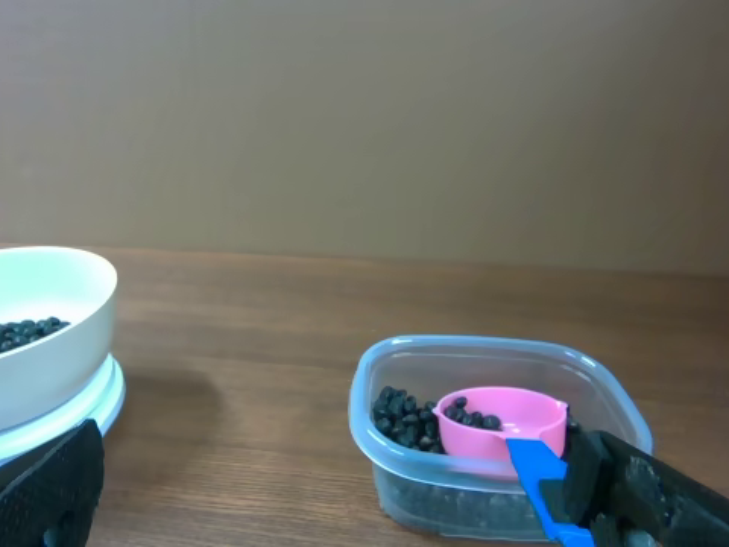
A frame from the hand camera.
Which side would I find the bowl at (5, 286) on relative to my fingers, left or right?
Options: left | right
=> left
Does reaching the pink scoop mean moving the hand left or right?
Options: right | left
=> right
Forward distance along the gripper's axis, fingertips to the pink scoop?
Options: 8 centimeters | 18 centimeters
=> 18 centimeters
